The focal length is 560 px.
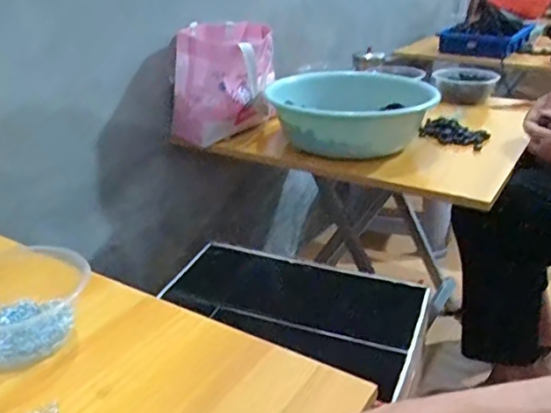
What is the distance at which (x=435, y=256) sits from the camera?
1.522 metres

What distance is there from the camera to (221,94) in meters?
0.977

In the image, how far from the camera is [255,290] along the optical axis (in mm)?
991

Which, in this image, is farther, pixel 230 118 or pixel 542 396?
pixel 230 118

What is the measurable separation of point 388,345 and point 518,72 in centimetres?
120.2

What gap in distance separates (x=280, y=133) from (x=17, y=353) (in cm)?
67.8

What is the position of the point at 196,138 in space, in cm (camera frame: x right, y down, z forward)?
(-14.4, -12.4, 101.2)

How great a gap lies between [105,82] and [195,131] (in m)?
0.176

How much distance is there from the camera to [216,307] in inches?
40.49

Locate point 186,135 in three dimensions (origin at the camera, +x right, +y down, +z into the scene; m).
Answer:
(-0.166, -0.132, 1.029)

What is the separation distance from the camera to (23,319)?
514 millimetres

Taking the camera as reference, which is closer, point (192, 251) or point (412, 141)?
point (412, 141)

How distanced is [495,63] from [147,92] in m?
1.273

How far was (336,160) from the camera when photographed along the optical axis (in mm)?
945

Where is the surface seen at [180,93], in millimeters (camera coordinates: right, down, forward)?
(-176, -209, 1020)

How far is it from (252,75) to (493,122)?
61.1cm

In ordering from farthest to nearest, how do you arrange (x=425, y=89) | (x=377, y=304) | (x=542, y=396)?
1. (x=425, y=89)
2. (x=377, y=304)
3. (x=542, y=396)

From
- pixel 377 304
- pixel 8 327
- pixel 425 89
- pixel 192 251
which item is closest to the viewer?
pixel 8 327

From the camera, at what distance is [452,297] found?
1.392 metres

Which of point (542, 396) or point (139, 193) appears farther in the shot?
point (139, 193)

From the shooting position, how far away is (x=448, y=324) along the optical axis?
1390mm

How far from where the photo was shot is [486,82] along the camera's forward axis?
125.1cm

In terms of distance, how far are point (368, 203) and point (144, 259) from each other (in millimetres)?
679
